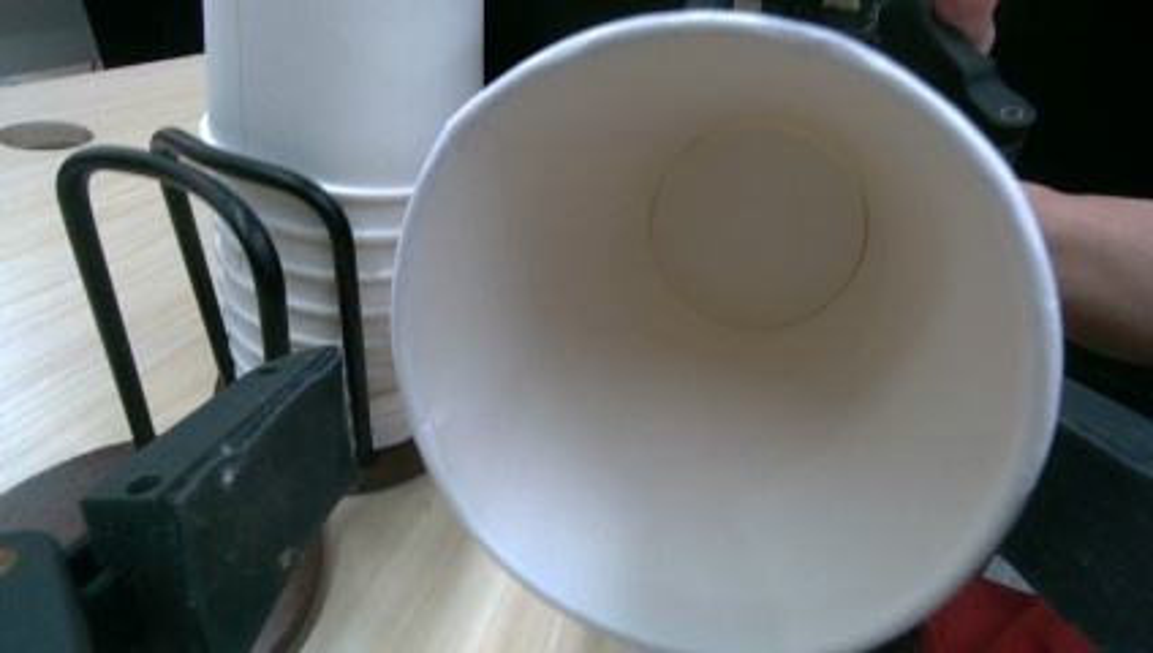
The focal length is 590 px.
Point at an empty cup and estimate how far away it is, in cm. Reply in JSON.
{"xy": [732, 338], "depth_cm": 15.7}
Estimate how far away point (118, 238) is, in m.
0.33
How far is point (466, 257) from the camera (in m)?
0.08
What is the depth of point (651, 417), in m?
0.11
